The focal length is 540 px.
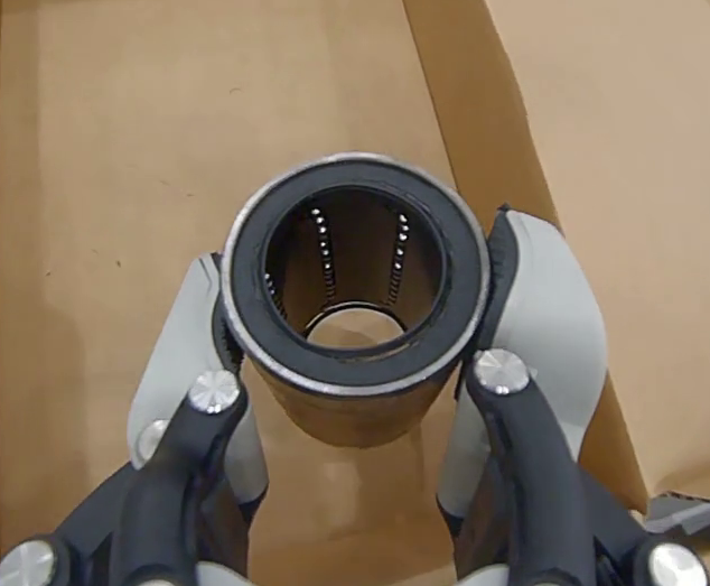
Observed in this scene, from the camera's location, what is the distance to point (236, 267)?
10.8 cm

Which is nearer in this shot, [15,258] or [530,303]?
[530,303]

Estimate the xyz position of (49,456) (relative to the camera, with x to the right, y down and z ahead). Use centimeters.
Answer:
(-11.6, 6.2, 20.7)

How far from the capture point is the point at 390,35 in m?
0.261

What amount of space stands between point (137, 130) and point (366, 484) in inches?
7.21

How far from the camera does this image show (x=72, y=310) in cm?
22.1

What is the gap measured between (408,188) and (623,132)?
0.134 m

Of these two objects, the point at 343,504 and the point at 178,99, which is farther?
the point at 178,99

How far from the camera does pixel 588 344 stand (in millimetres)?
97

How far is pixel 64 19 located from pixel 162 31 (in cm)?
4.9

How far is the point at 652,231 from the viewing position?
186 mm

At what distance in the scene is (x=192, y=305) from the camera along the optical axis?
109 mm

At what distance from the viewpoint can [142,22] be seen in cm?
25.7

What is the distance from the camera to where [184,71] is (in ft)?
0.822

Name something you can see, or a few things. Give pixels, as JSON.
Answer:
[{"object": "bearing", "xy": [356, 401]}]

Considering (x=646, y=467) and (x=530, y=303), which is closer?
(x=530, y=303)

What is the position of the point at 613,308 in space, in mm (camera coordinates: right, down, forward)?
(80, 5, 165)

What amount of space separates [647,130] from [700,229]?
4.5cm
